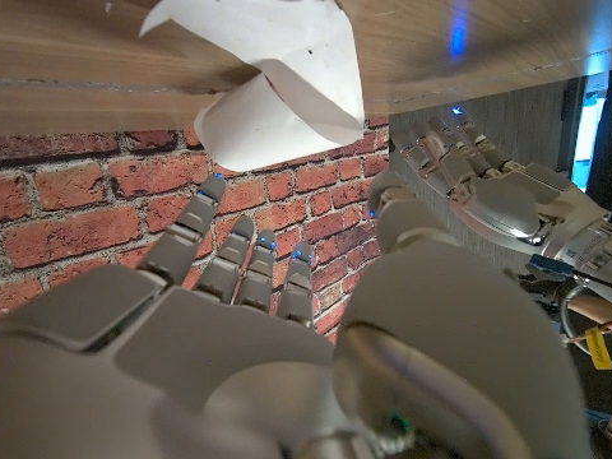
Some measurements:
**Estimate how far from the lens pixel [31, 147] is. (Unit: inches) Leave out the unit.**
14.6

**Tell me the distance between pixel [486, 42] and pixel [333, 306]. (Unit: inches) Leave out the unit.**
28.9

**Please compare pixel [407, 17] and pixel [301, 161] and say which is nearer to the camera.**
pixel [407, 17]

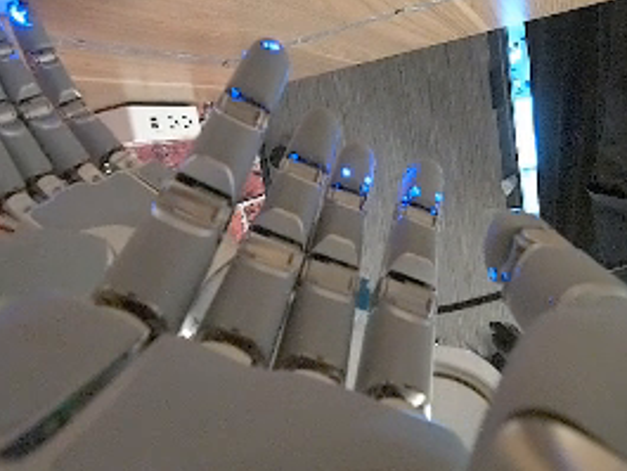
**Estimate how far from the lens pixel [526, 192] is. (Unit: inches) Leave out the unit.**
71.3

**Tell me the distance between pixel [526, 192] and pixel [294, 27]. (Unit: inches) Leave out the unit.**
61.3

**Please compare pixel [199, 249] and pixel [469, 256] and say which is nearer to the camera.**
pixel [199, 249]

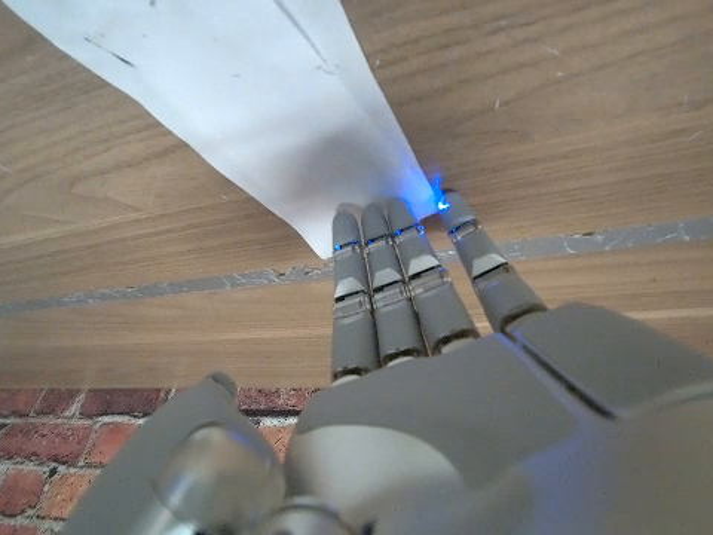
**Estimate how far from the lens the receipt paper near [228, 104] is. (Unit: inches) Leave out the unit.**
5.6

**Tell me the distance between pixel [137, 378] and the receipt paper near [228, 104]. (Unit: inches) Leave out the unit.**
19.4

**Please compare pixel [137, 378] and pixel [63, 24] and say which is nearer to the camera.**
pixel [63, 24]

